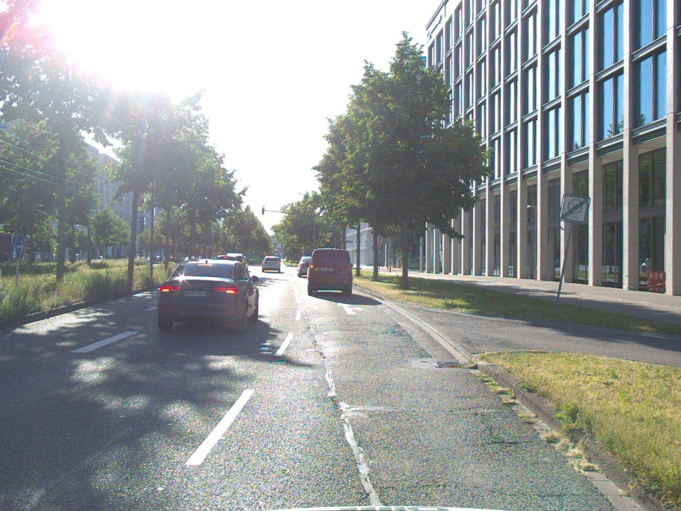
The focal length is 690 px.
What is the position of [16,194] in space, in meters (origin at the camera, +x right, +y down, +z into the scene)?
(-22.38, -4.03, 48.09)

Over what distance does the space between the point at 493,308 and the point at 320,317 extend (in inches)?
213

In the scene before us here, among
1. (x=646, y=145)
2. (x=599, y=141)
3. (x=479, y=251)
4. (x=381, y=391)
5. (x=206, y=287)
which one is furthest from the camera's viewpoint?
(x=479, y=251)

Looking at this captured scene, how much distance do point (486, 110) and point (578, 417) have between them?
51.5m

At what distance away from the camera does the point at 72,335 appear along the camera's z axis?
13.0 m

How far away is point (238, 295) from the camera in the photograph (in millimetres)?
13236

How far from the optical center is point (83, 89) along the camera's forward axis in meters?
20.2

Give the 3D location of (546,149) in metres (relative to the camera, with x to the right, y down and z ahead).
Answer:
(13.19, -6.49, 43.70)

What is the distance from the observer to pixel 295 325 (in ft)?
50.4

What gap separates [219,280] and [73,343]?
8.93ft

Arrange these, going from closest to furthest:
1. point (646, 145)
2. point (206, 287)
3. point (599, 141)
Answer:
1. point (206, 287)
2. point (646, 145)
3. point (599, 141)

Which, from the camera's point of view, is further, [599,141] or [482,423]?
[599,141]

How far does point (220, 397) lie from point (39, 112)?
13585mm

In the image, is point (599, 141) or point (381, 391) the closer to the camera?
point (381, 391)

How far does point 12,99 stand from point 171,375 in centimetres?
1275

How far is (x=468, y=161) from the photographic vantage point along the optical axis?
29.5 m

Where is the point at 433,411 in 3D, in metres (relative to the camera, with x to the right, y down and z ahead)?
(0.96, 1.54, 7.08)

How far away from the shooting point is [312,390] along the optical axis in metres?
8.08

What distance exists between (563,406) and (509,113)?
4760 centimetres

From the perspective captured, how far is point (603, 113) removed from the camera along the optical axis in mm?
35593

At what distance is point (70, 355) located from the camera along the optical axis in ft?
34.1

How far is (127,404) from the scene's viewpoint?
23.5 feet

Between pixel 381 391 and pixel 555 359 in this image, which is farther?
pixel 555 359
